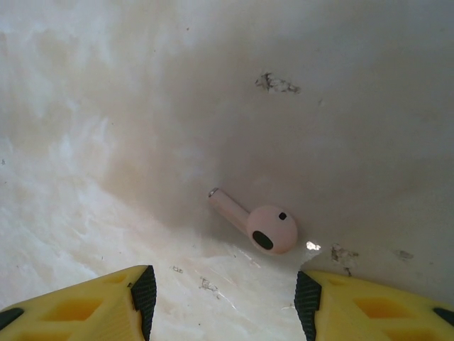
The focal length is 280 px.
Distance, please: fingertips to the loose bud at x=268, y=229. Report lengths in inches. 0.9 inches
